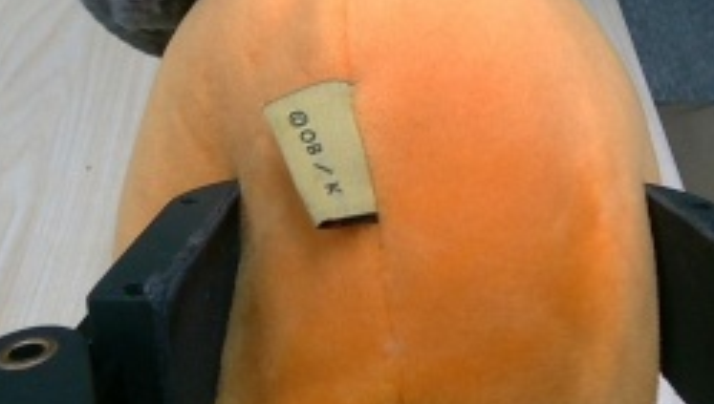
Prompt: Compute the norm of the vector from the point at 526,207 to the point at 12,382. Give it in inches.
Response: 2.3

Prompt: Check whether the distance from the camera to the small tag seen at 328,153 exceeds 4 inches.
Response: No.

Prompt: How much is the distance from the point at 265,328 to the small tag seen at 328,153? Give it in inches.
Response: 1.0

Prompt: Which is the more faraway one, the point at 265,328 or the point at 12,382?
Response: point at 265,328

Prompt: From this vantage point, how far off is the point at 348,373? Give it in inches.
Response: 3.1

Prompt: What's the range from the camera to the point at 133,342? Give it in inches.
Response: 2.6

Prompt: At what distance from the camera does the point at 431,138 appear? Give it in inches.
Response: 3.1

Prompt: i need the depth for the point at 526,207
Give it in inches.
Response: 3.0

